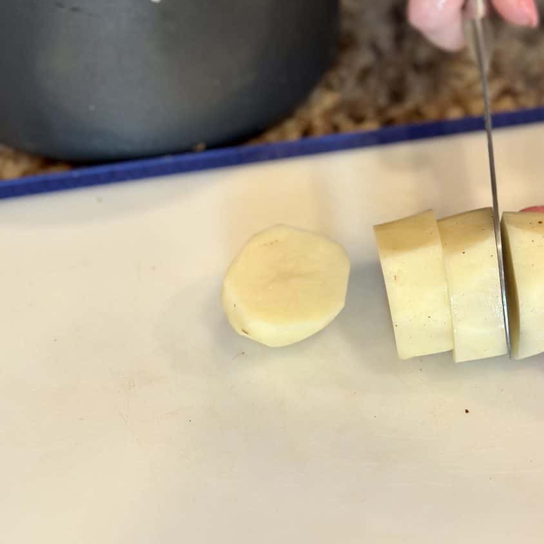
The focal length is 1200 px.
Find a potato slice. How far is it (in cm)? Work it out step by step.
Location: (473, 285)
Endpoints: (466, 213), (481, 358)
Size in the image = √((481 − 466)² + (358 − 213)²) = 146 px
Real size ≈ 5.4 cm
Distance = focal length × real size / size in the image = 1200 × 5.4 / 146 = 44.4 cm
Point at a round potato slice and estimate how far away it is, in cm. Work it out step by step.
Location: (285, 286)
Endpoints: (228, 319), (345, 251)
Size in the image = √((345 − 228)² + (319 − 251)²) = 135 px
Real size ≈ 5.2 cm
Distance = focal length × real size / size in the image = 1200 × 5.2 / 135 = 46.2 cm
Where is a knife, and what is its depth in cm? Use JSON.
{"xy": [483, 64], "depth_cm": 48.5}
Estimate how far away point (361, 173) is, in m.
0.536
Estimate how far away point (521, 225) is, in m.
0.447
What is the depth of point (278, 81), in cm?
52.7
